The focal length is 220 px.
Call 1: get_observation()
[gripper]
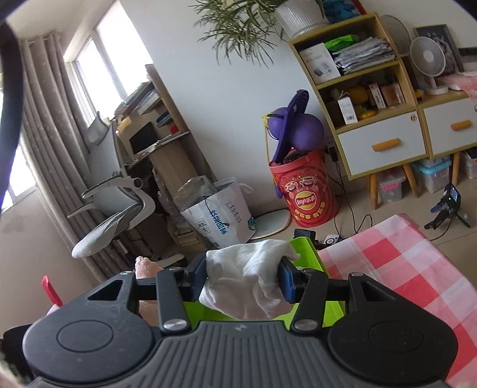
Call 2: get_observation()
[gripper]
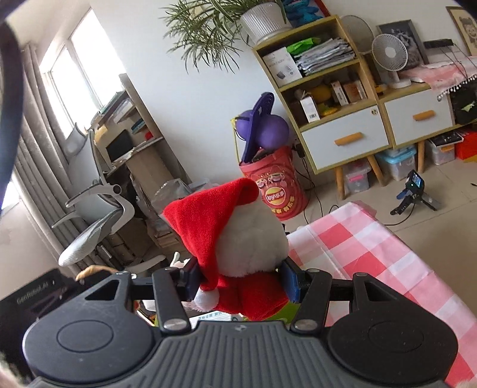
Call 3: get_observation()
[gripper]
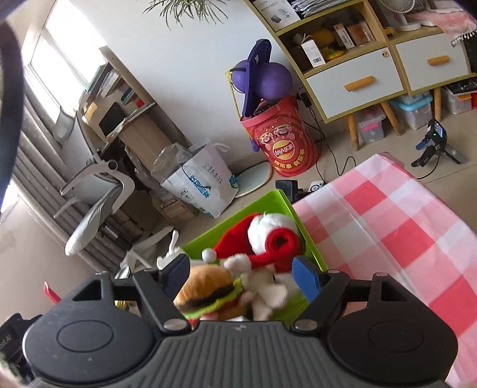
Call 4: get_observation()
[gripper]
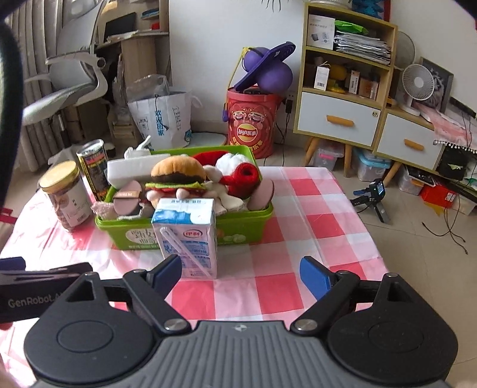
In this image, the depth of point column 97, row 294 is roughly 2.5 in.
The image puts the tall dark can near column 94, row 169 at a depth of 12.3 in.
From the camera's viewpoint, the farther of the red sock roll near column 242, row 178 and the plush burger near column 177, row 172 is the red sock roll.
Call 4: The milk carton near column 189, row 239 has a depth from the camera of 9.2 in.
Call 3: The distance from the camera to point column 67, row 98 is 54.0 in.
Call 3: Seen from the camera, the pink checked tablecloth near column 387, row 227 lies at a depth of 9.8 in.
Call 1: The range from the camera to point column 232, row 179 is 51.6 in.
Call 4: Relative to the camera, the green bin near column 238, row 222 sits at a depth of 11.6 in.
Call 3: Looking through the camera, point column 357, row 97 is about 26.8 in away.
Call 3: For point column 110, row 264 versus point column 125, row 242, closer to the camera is point column 125, row 242.
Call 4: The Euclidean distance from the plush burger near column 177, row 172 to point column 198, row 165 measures 1.2 in.
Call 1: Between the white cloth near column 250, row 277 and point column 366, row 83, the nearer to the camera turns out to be the white cloth near column 250, row 277.
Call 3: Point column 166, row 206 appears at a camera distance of 54.9 in.
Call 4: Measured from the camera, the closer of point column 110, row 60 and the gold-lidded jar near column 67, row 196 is the gold-lidded jar near column 67, row 196.
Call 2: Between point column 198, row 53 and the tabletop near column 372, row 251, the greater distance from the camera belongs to point column 198, row 53.
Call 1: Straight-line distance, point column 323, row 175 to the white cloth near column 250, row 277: 37.9 in.
